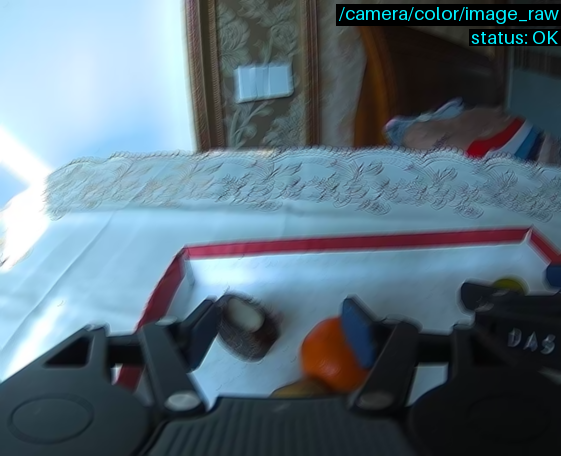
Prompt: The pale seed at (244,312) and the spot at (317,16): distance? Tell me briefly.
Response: I get 103.9 centimeters.

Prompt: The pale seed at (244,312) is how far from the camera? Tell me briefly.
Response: Roughly 17.3 centimeters from the viewpoint.

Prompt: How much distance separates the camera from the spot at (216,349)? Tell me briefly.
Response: Its depth is about 19.6 centimeters.

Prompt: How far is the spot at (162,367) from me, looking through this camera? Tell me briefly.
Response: Roughly 7.2 centimeters.

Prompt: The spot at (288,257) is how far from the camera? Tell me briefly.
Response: Roughly 24.7 centimeters from the viewpoint.

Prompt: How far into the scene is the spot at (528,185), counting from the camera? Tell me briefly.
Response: Depth: 42.3 centimeters.

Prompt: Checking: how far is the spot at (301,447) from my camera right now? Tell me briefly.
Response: Close to 4.7 centimeters.

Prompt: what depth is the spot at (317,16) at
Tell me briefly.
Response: The depth is 89.8 centimeters.

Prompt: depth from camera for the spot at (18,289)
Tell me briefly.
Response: Maybe 23.8 centimeters.

